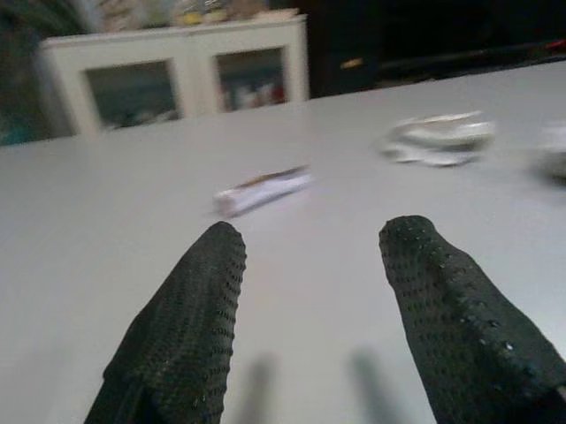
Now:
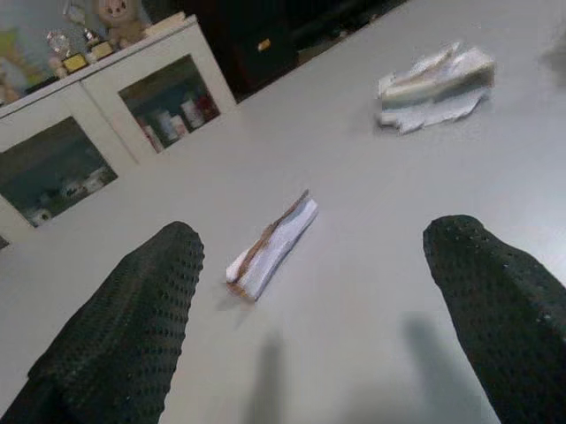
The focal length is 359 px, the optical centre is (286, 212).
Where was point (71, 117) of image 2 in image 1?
[168, 60]
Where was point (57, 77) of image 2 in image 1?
[172, 24]
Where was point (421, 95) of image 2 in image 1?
[428, 141]
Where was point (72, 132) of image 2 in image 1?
[164, 73]
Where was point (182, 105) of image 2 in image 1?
[262, 86]
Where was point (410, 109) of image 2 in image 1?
[415, 149]
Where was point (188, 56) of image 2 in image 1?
[282, 48]
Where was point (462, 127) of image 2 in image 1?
[440, 172]
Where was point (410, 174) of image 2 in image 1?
[381, 187]
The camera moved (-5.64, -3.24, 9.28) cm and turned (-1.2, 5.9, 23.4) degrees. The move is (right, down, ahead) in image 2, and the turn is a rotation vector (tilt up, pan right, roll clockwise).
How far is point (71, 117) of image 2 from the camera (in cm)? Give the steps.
Match in image 1: (168, 60)
Lens distortion: small
Without the rotation = (168, 60) rotated by (1.2, -5.9, -23.4) degrees = (69, 114)
Parallax in y = 114 − 117 = -3 px, too small to triangulate
Depth by eye ≈ 90.9 cm
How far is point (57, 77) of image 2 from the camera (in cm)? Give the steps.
Match in image 1: (172, 24)
Lens distortion: small
Without the rotation = (172, 24) rotated by (1.2, -5.9, -23.4) degrees = (57, 77)
Parallax in x = 57 − 57 = 0 px, too small to triangulate
Depth by eye ≈ 109.1 cm
